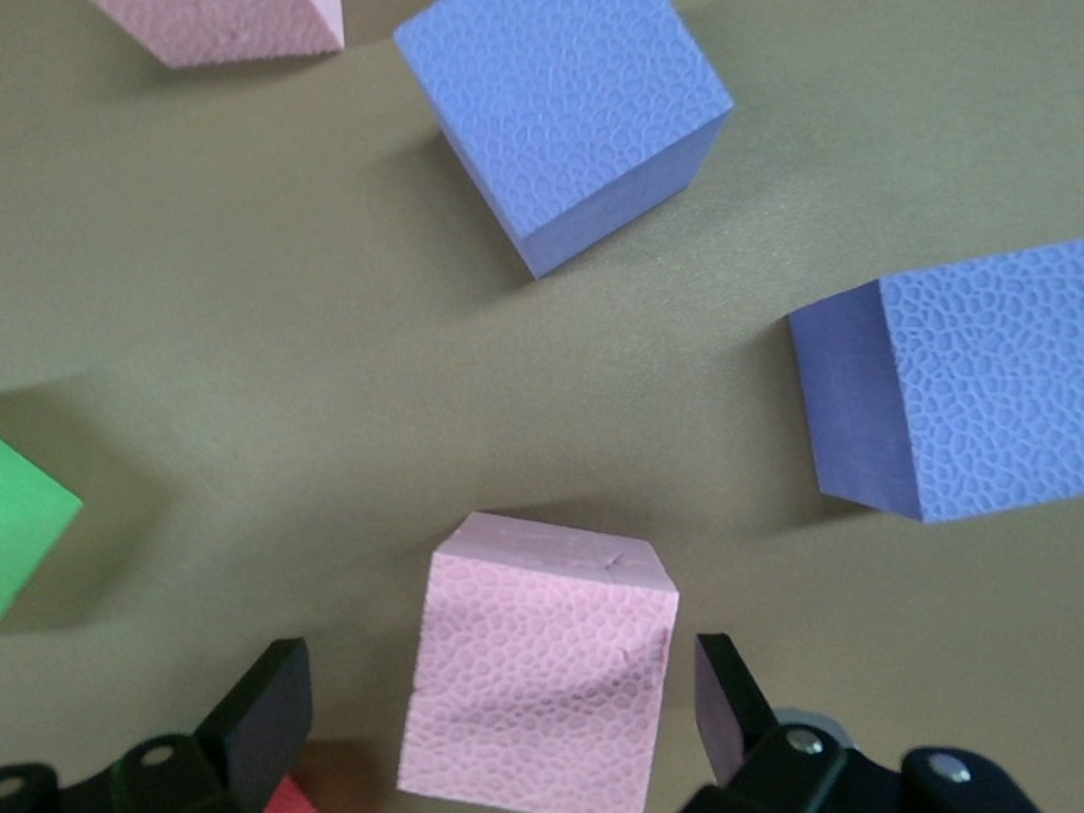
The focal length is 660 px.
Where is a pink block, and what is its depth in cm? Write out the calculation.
Location: (547, 625)
Endpoints: (420, 649), (661, 688)
Apparent span = √((661 − 420)² + (688 − 649)²) = 244 px
Real span ≈ 5.9 cm
Distance from the camera = focal length × real span ÷ apparent span = 660 × 5.9 ÷ 244 = 16.0 cm
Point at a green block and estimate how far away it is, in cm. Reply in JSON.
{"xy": [39, 507], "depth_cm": 21.0}
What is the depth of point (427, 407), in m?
0.22
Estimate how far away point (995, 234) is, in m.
0.21
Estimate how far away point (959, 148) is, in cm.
21.2
